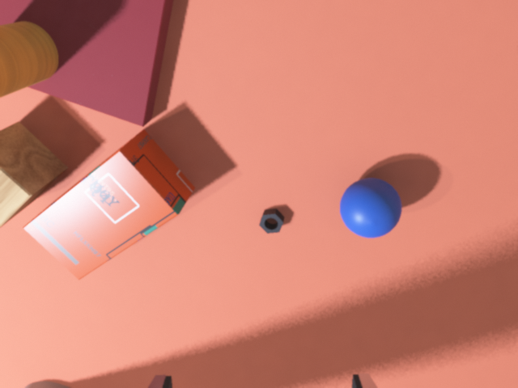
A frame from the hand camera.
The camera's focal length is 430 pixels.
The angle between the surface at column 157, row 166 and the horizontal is 90 degrees.
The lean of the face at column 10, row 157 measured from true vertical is 0 degrees.
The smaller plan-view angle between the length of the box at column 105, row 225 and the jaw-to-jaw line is 37 degrees.
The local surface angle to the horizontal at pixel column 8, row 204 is 0 degrees.
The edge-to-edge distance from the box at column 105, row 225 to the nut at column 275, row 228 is 54 mm.
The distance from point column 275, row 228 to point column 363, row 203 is 76 mm.
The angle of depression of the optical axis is 61 degrees.
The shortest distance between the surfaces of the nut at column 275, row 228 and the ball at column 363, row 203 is 44 mm.
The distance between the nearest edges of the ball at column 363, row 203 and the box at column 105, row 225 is 106 mm.
